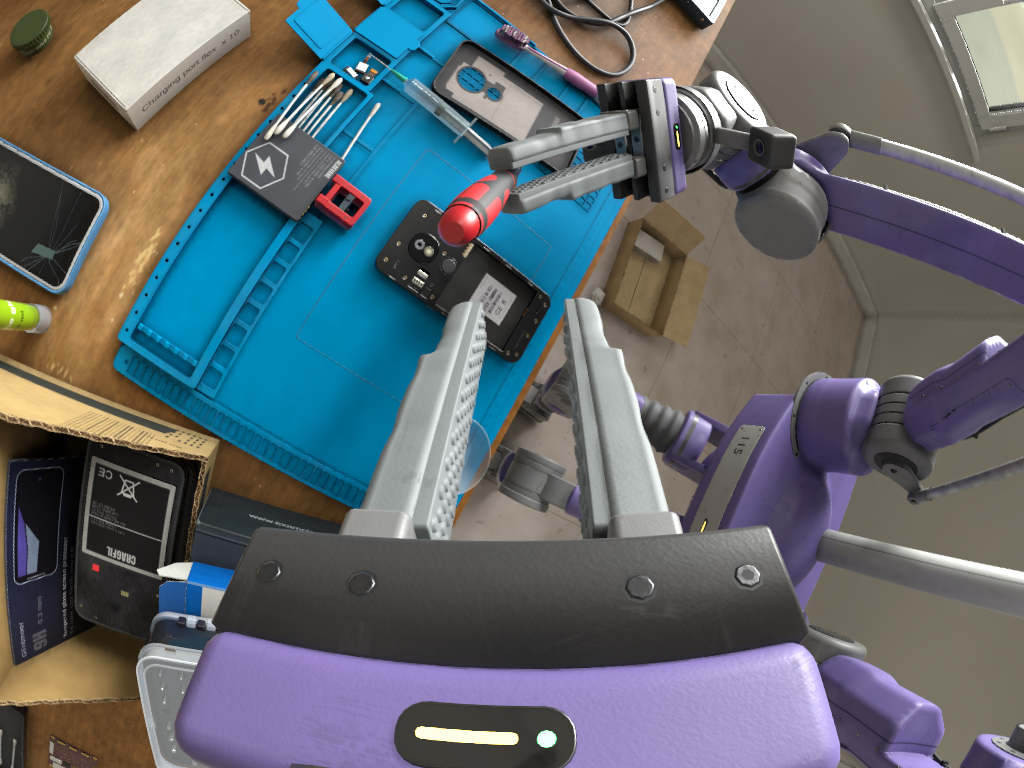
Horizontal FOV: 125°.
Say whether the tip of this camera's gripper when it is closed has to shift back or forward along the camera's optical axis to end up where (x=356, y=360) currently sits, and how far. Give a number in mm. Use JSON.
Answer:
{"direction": "forward", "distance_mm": 171}

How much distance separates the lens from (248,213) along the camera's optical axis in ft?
0.949

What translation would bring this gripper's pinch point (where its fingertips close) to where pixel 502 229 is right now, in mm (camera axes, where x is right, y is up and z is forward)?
(-12, 109, 217)

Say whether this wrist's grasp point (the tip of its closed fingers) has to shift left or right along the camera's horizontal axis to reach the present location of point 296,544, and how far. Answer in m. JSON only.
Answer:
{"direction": "left", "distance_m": 0.037}

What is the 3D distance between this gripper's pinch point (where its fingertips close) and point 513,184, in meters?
0.087

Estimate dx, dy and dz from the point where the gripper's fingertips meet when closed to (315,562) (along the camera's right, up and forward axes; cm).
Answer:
(-3.3, -4.8, -10.6)

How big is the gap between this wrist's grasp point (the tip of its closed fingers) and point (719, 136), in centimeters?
22.9

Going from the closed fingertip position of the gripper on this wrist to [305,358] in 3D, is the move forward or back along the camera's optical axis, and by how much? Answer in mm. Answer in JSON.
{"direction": "forward", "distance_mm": 153}

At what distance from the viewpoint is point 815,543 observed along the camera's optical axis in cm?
56.6

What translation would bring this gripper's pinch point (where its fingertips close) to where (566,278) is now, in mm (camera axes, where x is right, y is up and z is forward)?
(45, 73, 250)

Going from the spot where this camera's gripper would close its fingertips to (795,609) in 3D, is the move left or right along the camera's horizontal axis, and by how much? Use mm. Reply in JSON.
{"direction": "right", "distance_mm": 32}

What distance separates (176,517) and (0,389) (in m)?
0.143

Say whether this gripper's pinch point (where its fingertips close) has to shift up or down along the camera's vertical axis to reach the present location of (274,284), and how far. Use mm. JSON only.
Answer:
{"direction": "up", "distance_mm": 49}

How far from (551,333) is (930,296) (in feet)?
9.050

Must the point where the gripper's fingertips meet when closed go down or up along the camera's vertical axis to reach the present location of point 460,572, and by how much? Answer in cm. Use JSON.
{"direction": "down", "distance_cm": 4.8}

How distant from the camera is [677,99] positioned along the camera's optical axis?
0.851 feet

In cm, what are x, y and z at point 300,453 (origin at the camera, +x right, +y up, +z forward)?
(-15.6, -5.1, 32.0)

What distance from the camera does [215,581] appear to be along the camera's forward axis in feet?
0.708

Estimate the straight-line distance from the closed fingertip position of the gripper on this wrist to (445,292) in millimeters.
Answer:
209
